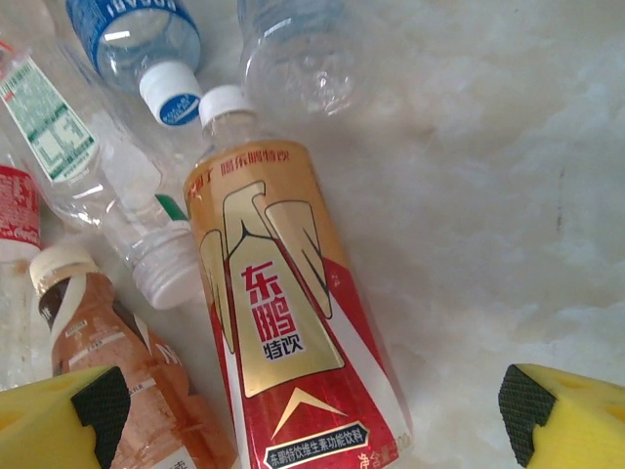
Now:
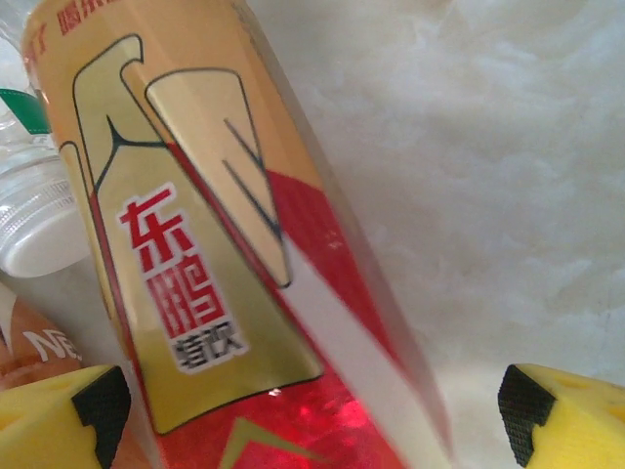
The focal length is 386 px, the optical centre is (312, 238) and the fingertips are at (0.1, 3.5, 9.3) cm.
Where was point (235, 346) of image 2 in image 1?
[299, 348]
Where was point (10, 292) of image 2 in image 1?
[143, 322]
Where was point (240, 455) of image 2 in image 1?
[295, 410]
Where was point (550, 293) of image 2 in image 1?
[511, 328]
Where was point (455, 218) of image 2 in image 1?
[441, 274]
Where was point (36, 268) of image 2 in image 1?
[166, 303]
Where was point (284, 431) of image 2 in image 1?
[321, 396]
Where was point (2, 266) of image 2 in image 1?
[151, 301]
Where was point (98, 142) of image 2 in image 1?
[234, 232]
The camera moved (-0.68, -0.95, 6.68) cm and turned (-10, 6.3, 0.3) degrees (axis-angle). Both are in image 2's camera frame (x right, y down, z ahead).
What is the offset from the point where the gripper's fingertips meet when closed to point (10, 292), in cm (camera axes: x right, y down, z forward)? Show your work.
In image 1: (143, 322)
Lens distortion: small
Without the rotation = (143, 322) rotated by (10, -6.3, -0.3) degrees = (95, 257)
Disparity in x = 95 - 10 = 85 px
Pixels from centre = 95 - 312 = -217 px
Depth = (focal length · move right - pixels from centre · move ahead) / disparity = (386 · (-0.68) - (-217) · 6.68) / 85 = (-262.48 - (-1449.56)) / 85 = 1187.08 / 85 = 14.0 cm
Right of the camera ≈ -11.1 cm
Down from the camera ≈ 2.0 cm
From the fingertips = (right, down, depth) - fingertips = (-11.1, 2.0, 14.0) - (0.1, 3.5, 9.3) = (-11.2, -1.5, 4.7) cm
Between the fingers? no
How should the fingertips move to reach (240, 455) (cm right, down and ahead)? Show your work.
In image 1: (295, 410)
Lens distortion: small
Without the rotation = (295, 410) rotated by (10, -6.3, -0.3) degrees = (255, 336)
Disparity in y = 336 - 455 = -119 px
Pixels from centre = 336 - 238 = 98 px
Depth = (focal length · move down - pixels from centre · move ahead) / disparity = (386 · (-0.95) - 98 · 6.68) / (-119) = (-366.7 - 654.64) / (-119) = -1021.34 / (-119) = 8.6 cm
Right of the camera = (x - centre x) · depth / focal length = (240 - 312) · 8.6 / 386 = -1.6 cm
Down from the camera = (y - centre y) · depth / focal length = (455 - 238) · 8.6 / 386 = 4.8 cm
From the fingertips = (right, down, depth) - fingertips = (-1.6, 4.8, 8.6) - (0.1, 3.5, 9.3) = (-1.7, 1.3, -0.7) cm
Between the fingers? yes
